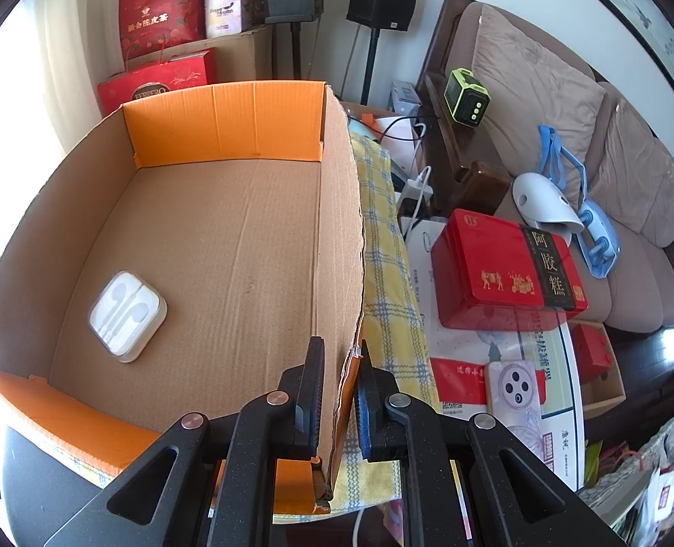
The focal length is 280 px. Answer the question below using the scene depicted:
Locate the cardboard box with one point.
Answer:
[343, 254]

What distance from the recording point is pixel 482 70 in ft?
1.760

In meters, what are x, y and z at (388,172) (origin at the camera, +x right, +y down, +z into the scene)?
(0.062, -0.121, 0.315)

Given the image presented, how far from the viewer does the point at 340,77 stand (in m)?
0.816

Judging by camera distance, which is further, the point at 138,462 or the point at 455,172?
the point at 455,172

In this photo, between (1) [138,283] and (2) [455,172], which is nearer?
(1) [138,283]

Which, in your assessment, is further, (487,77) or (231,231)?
(487,77)

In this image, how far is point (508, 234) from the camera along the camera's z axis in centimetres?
27.8

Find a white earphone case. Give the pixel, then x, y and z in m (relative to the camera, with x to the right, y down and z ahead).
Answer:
(126,316), at (-0.153, 0.031, 0.158)

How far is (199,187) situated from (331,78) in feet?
2.770

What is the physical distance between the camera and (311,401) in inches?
3.08

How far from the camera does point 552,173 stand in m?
0.554

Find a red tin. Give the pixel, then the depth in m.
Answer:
(505, 271), 0.249 m

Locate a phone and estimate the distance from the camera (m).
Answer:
[515,388], 0.242 m

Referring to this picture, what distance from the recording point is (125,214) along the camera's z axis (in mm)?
224

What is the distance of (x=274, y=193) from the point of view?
0.825 feet

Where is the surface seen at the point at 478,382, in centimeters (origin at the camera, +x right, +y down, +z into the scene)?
(15.3, 11.8, 25.5)

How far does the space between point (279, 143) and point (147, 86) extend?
1.714ft

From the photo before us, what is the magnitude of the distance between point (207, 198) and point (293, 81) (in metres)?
0.138

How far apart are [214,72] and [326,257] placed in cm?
62.4

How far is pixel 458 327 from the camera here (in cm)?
28.2
